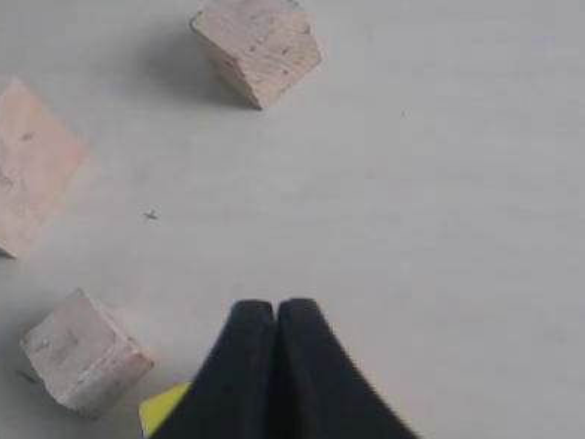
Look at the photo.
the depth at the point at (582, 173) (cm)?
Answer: Estimated at 36.1 centimeters.
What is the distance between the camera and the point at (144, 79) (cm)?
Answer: Maybe 47.6 centimeters.
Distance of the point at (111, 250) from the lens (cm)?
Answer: Around 41.9 centimeters.
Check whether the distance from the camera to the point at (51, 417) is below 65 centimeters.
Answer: yes
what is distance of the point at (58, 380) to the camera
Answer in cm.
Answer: Roughly 34.2 centimeters.
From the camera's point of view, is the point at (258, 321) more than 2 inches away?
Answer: yes
